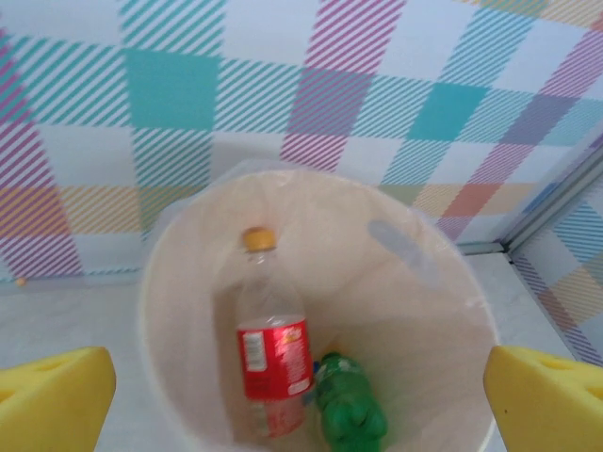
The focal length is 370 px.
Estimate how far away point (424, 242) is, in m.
0.334
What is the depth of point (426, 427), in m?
0.303
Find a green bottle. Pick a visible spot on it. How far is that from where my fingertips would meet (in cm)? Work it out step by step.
Where the fingertips would meet: pixel (299, 367), depth ≈ 9.3 cm
Green bottle: pixel (354, 423), depth ≈ 34.2 cm
Ahead = object depth - fingertip depth = 34.2 - 9.3 = 24.9 cm
Right of the fingertips ≈ 5.4 cm
Down from the fingertips ≈ 14.7 cm
Straight-line distance = sqrt(ahead^2 + right^2 + down^2) = sqrt(24.9^2 + 5.4^2 + 14.7^2) = 29.4 cm
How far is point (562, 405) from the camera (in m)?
0.068
